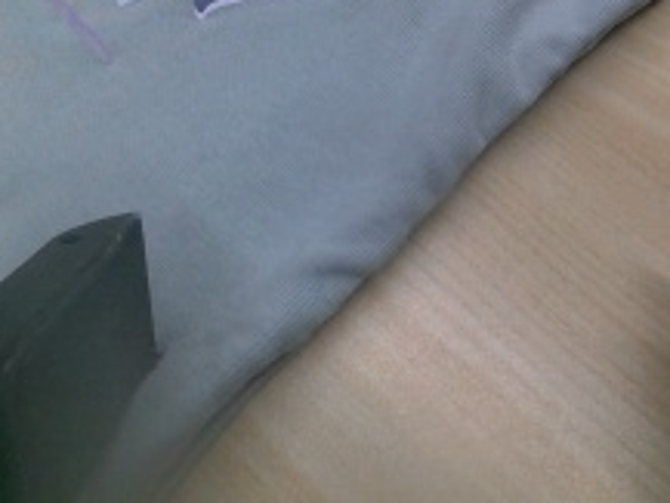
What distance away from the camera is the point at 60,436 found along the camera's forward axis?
0.220 feet

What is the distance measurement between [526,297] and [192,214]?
0.056 meters

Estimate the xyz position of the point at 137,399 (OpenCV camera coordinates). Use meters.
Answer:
(-0.028, 0.021, 0.100)

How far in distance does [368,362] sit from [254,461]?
0.021 meters

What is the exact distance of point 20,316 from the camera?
0.065m

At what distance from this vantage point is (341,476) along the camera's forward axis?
9.6 cm

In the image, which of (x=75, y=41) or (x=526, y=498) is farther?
(x=75, y=41)

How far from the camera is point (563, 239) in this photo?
0.355ft

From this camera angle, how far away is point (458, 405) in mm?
98

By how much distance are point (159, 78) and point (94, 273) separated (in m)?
0.063

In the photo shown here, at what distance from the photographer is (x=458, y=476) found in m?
0.094

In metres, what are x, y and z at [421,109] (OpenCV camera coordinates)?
(0.015, -0.024, 0.113)

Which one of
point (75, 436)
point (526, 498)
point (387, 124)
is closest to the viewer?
point (75, 436)

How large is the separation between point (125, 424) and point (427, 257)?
5.2 centimetres

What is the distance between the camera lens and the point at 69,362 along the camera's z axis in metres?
0.069

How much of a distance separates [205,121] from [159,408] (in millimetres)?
50

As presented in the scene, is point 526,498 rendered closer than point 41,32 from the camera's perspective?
Yes

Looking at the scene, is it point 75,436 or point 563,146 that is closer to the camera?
point 75,436

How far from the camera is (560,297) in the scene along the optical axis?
0.104 meters

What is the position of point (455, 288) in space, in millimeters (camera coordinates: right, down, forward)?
(19, 6, 106)

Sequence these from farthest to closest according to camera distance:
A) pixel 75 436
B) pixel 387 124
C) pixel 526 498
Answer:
pixel 387 124 > pixel 526 498 > pixel 75 436

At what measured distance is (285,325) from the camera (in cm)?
10.1
